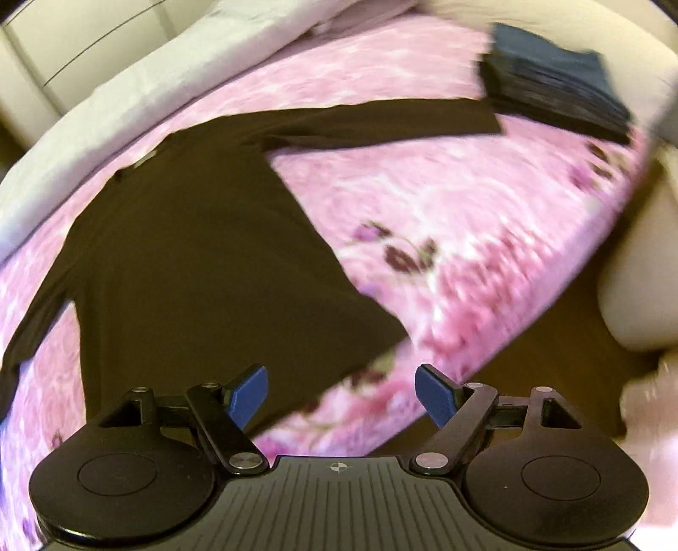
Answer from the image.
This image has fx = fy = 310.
(1) Which one's nearer, the point at 351,362 or the point at 143,121?
Solution: The point at 351,362.
(2) Which one's nearer, the point at 487,115 or the point at 299,327?
Solution: The point at 299,327.
(3) Which one's nearer, the point at 162,85 or the point at 322,296?
Solution: The point at 322,296.
(4) Looking at this photo, what's the depth of the point at 141,342 in centimeters?
Solution: Approximately 35.6cm.
(5) Can you estimate how far the point at 322,296 is from the point at 141,342 in centimeters?
Solution: About 25.8cm, straight-line.
